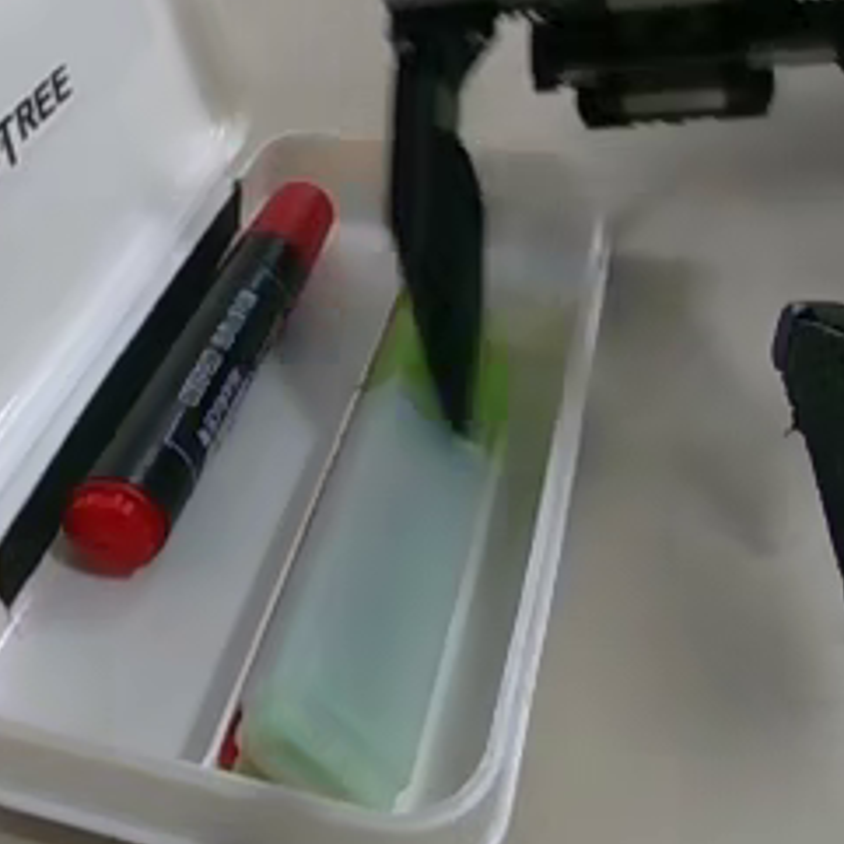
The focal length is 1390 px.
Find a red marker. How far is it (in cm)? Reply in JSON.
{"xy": [138, 488], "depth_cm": 21.4}
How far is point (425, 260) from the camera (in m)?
0.257
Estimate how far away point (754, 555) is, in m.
0.238
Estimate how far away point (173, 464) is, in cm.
22.2
